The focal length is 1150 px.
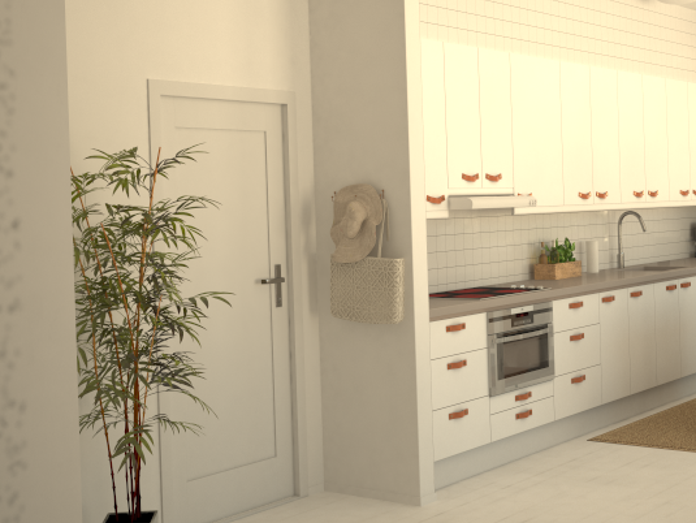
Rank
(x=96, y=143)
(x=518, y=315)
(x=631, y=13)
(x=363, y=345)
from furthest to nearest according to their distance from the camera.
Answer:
(x=631, y=13)
(x=518, y=315)
(x=363, y=345)
(x=96, y=143)

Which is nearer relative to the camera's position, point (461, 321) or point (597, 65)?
point (461, 321)

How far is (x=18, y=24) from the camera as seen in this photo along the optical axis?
250cm

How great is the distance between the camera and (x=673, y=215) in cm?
932

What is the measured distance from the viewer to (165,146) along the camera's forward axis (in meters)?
5.17

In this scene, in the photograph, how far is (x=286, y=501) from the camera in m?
5.74

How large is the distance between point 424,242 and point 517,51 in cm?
180

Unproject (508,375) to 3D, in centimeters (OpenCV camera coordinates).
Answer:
(87, 62, 627)

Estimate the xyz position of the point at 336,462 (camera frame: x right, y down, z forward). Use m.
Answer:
(-0.06, 1.02, 5.91)

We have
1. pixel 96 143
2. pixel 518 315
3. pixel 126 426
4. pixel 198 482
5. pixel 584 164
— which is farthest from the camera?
pixel 584 164

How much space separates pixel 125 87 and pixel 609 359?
3712 mm

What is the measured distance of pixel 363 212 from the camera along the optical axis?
5607 millimetres

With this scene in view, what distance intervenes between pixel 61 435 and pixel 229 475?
2960 mm

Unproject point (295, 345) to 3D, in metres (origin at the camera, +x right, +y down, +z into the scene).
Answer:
(-0.26, 0.42, 5.78)

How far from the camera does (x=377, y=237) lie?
5.65 metres

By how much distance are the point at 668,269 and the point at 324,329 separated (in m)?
3.58

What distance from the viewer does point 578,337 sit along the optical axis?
22.5ft

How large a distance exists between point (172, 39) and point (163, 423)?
5.58 feet

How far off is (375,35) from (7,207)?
3.37m

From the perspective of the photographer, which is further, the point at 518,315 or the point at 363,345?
the point at 518,315

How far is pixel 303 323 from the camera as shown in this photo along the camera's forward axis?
19.2 ft

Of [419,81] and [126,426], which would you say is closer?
[126,426]

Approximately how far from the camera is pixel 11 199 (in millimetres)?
2489
